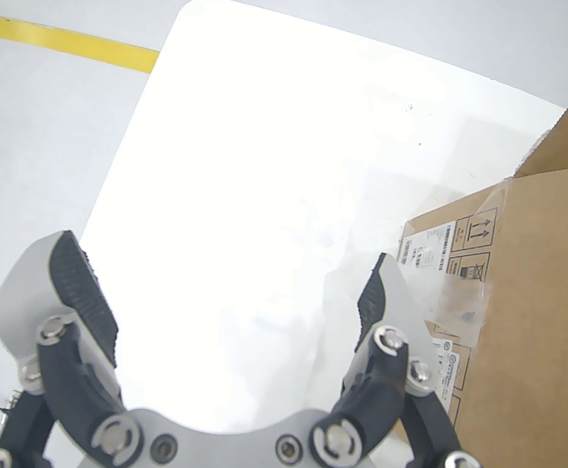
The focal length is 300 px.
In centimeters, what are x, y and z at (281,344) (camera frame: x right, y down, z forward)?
(-0.3, 13.6, 36.5)

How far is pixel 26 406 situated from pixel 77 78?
1356 millimetres

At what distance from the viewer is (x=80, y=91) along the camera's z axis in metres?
0.998

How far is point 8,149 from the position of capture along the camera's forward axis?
919 millimetres

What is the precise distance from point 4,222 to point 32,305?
123.7 centimetres

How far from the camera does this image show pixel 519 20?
132.8 centimetres

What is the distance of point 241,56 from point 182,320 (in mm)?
376

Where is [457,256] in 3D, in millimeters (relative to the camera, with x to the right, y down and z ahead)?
(158, 21, 296)

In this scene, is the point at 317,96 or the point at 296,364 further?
the point at 317,96

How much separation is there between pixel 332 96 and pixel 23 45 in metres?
1.373

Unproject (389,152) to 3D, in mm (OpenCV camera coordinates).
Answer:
(141, -109, 427)

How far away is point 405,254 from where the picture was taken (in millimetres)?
392

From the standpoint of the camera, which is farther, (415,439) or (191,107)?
(191,107)

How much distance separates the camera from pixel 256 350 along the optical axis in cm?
35.9

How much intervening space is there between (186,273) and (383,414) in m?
0.325

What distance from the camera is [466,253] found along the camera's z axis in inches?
11.25

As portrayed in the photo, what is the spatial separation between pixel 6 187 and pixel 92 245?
96.0cm

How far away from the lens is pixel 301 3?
1.185 metres

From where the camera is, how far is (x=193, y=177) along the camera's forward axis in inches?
14.99

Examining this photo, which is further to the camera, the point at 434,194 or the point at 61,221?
the point at 61,221

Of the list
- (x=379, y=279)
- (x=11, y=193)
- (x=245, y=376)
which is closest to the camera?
(x=379, y=279)

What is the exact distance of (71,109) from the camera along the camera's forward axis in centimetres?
98.2

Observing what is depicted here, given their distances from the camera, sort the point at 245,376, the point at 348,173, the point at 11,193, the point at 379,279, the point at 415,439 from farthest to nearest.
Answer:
the point at 11,193, the point at 348,173, the point at 245,376, the point at 379,279, the point at 415,439
